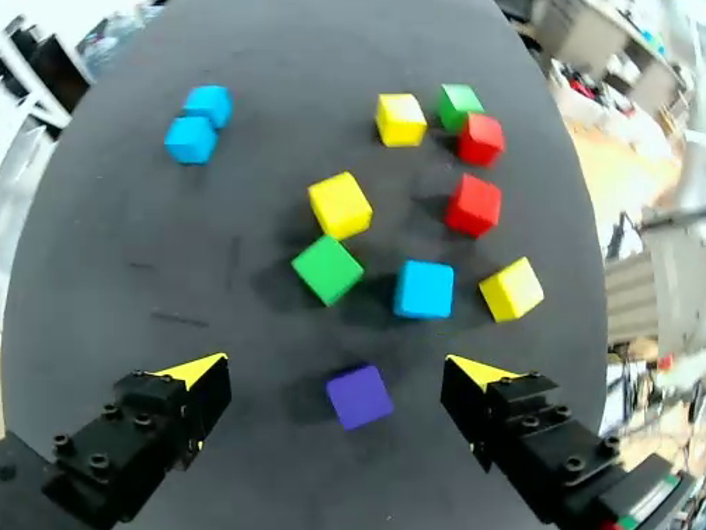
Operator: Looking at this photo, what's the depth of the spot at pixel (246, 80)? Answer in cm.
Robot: ~25.4 cm.
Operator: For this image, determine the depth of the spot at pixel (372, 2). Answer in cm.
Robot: ~32.2 cm.
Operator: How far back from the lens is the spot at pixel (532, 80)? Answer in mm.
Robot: ~279 mm.
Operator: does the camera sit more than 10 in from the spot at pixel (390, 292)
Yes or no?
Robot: No.
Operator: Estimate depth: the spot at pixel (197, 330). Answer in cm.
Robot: ~18.6 cm.
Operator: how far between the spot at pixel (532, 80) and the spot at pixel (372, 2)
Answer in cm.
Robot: ~26.8 cm.
